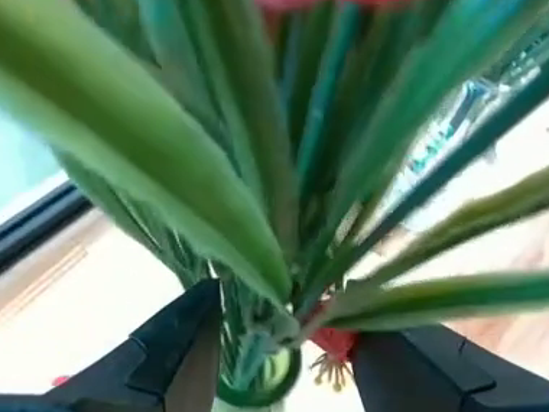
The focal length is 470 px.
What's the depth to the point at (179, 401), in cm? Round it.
Roughly 6 cm from the viewpoint.
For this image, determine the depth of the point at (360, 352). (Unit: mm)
94 mm.
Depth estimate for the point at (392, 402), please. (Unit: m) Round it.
Roughly 0.08 m from the viewpoint.
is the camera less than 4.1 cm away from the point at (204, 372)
no
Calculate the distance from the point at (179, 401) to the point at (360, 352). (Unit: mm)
My estimate is 44 mm.
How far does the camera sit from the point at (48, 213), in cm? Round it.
Depth: 31 cm.
